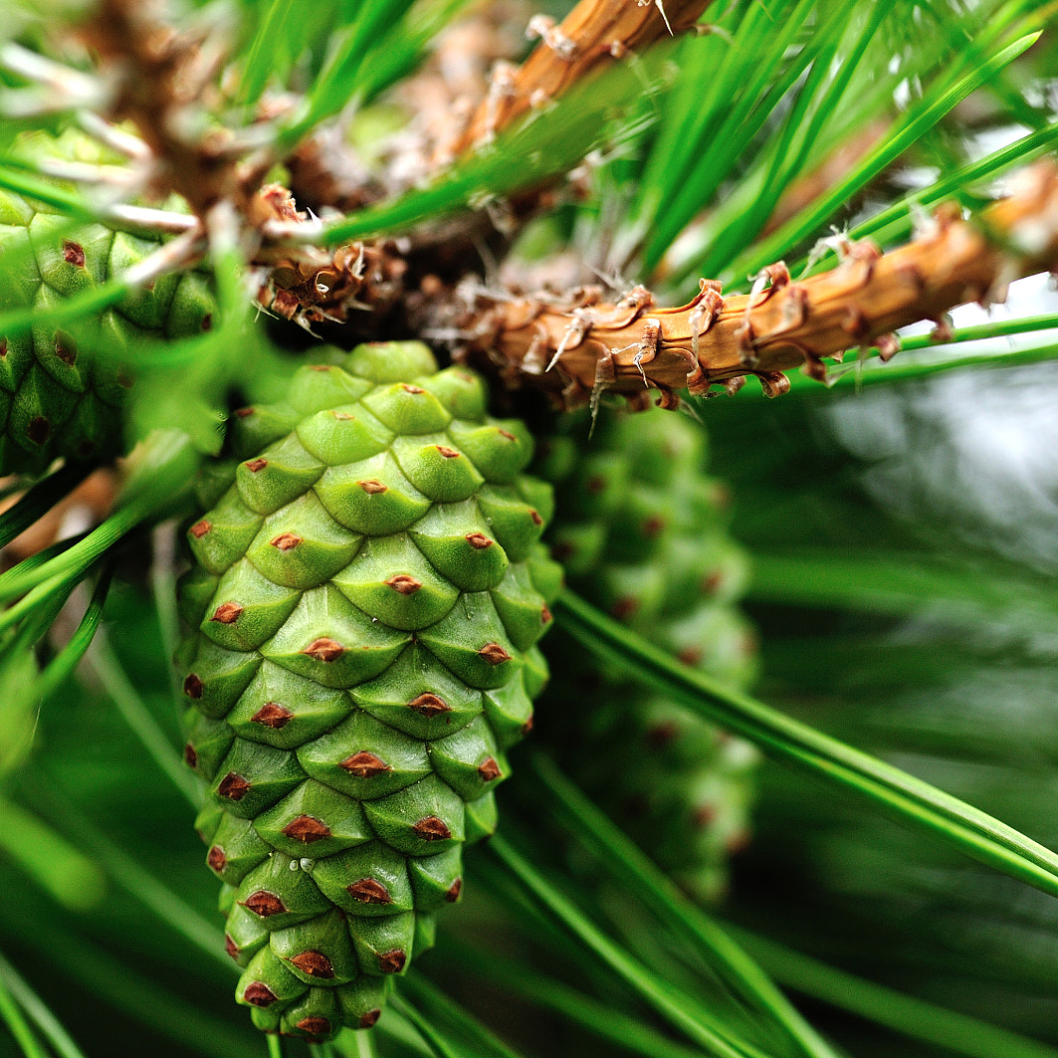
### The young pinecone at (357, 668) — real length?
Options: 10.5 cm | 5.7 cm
5.7 cm

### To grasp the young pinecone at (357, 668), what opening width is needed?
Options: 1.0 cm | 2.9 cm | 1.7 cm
2.9 cm

